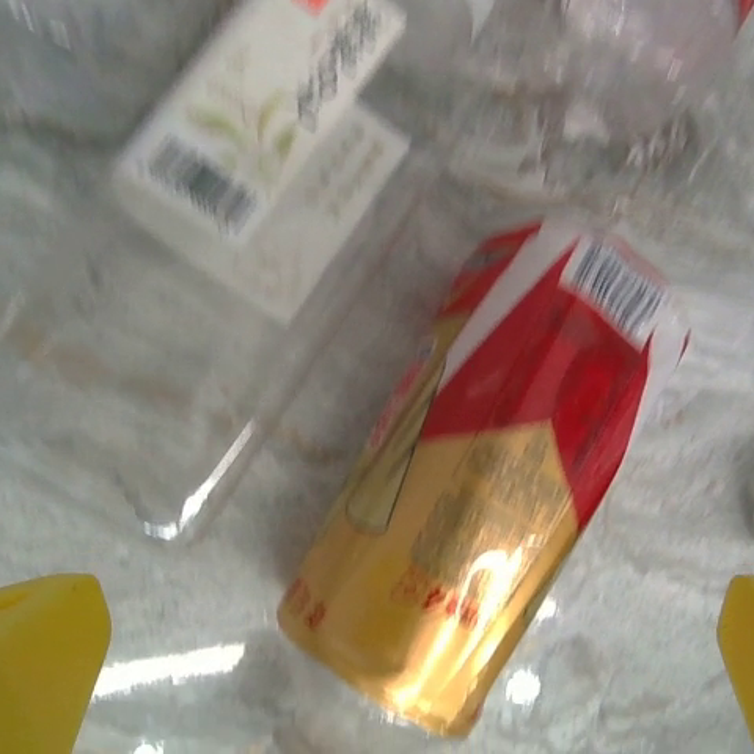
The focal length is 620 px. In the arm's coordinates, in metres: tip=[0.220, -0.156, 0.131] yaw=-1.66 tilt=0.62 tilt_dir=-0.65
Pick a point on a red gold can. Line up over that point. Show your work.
Red gold can: at (498, 503)
Spot straight below the gripper: (286, 507)
Gap right in the picture ≈ 0.044 m
Gap up in the picture ≈ 0.007 m
Picture right, in the arm's axes = (cos(yaw), sin(yaw)) = (cos(-1.66), sin(-1.66)) = (-0.089, -0.996)
Picture up, in the arm's axes = (-sin(yaw), cos(yaw)) = (0.996, -0.089)
Move = gap right × picture right + gap up × picture up = 0.044 × (-0.089, -0.996) + 0.007 × (0.996, -0.089) = (0.003, -0.044) m
New position = tip + move = (0.220, -0.156) + (0.003, -0.044) = (0.223, -0.200) m
Length of the move = √(0.003² + (-0.044)²) = 0.044 m
Lined up before the move (within 0.02 m)? 0.044 ≥ 0.02, so no
